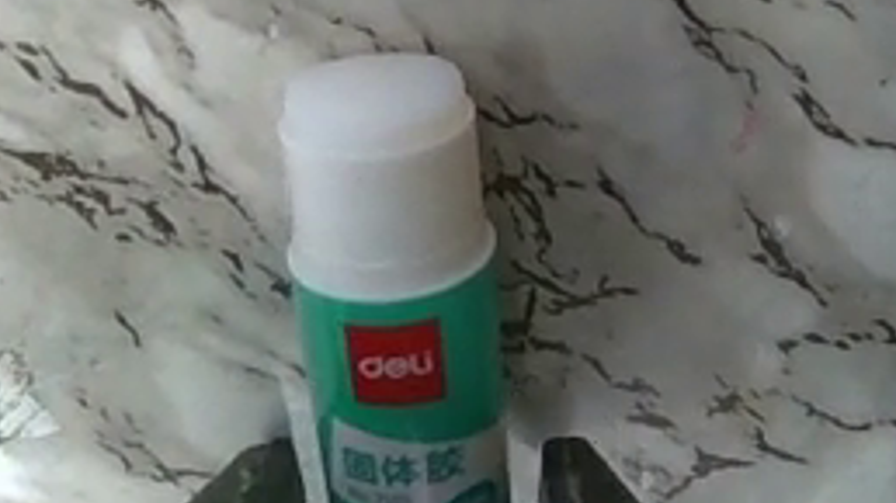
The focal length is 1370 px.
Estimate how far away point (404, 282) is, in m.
0.123
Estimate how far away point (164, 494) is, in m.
0.153
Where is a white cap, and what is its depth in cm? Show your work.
Pixel: (380, 130)
Endpoints: (371, 55), (395, 297)
Size in pixels = √((395 - 371)² + (297 - 55)²) = 243 px
Physical size ≈ 2.3 cm
Distance from the camera = focal length · physical size / size in pixels = 1370 · 2.3 / 243 = 13.0 cm
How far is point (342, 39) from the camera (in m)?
0.129
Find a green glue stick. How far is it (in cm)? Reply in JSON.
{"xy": [390, 258], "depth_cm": 12.2}
